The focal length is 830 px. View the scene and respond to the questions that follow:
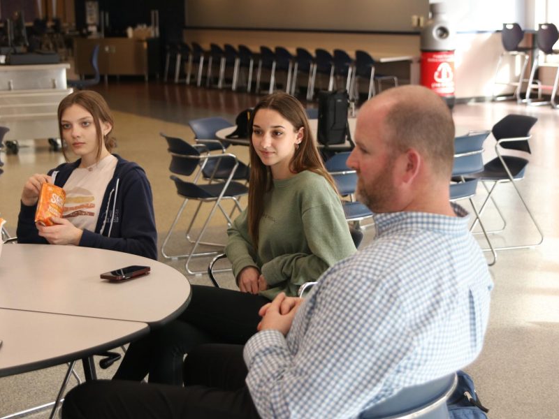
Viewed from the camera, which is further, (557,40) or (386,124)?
(557,40)

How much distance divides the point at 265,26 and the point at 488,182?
10208 mm

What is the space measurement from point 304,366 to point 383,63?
12.7 meters

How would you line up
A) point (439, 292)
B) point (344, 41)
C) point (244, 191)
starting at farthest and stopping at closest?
1. point (344, 41)
2. point (244, 191)
3. point (439, 292)

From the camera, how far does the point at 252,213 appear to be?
9.94 feet

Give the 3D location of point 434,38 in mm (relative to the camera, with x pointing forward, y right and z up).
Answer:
(11992, 2238, 2470)

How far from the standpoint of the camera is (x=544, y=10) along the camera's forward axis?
13281 millimetres

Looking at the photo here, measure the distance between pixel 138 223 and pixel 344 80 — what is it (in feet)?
37.9

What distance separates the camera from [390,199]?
173 cm

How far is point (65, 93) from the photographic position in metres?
9.50

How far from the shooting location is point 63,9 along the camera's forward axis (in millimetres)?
25797

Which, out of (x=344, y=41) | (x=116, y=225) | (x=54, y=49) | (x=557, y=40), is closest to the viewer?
(x=116, y=225)

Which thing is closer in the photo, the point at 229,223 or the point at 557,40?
the point at 229,223

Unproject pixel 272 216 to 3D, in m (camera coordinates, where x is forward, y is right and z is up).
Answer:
(2.94, -0.02, -0.03)

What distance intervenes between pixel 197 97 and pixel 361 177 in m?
13.3

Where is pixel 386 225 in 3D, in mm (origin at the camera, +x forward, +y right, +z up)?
(1729, 224, -33)

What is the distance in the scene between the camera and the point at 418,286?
5.22 ft

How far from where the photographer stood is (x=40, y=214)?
2879 mm

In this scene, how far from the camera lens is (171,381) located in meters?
2.62

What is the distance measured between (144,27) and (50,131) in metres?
9.61

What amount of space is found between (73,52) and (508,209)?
53.0 feet

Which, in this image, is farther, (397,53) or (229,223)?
(397,53)

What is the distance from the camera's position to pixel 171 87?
55.2ft
